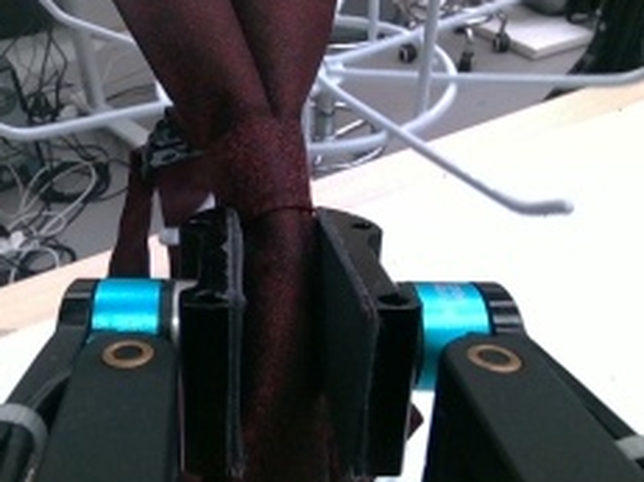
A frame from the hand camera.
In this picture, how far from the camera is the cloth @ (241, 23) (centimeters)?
10.6 cm
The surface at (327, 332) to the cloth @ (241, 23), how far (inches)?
2.2 in
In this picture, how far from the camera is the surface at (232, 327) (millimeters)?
79 mm
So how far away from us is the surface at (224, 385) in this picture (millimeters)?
81 mm
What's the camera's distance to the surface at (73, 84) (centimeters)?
202.5 cm
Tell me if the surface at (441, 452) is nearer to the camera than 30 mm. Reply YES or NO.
NO
